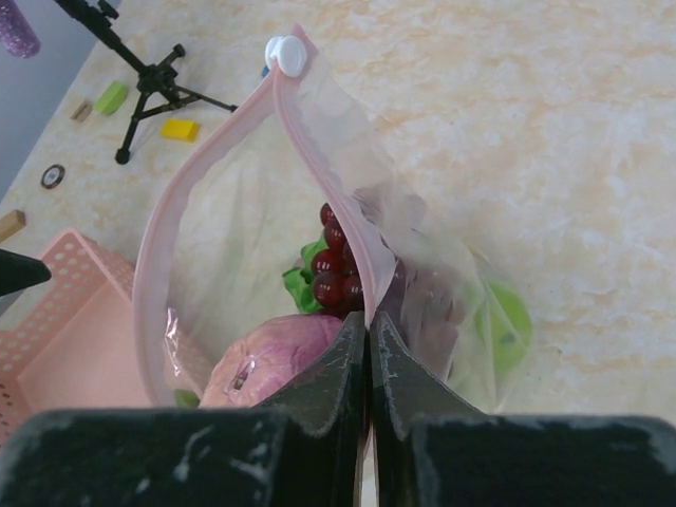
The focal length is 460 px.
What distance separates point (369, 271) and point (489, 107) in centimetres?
40.3

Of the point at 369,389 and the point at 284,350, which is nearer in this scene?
the point at 369,389

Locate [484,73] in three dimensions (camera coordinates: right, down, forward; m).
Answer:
(0.163, -0.200, 0.494)

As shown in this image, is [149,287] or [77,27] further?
[77,27]

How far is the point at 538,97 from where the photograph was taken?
1.506 feet

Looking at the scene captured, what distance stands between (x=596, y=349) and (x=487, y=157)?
0.21 metres

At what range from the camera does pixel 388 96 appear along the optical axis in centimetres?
53.2

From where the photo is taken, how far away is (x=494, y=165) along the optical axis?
0.45m

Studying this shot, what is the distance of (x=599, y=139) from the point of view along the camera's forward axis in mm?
419

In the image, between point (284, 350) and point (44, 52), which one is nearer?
point (284, 350)

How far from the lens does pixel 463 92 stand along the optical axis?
49.5cm

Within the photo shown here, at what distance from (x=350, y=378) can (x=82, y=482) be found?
0.06 m

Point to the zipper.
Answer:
(198, 174)

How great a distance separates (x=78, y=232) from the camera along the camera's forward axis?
1.676 feet

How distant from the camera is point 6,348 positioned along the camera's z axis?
0.55m

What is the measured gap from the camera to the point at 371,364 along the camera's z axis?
4.14 inches

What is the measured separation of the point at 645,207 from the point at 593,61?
174 millimetres

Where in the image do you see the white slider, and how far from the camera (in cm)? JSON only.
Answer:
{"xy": [287, 53], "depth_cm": 18.3}

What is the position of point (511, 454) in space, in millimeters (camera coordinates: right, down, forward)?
(12, 14, 30)
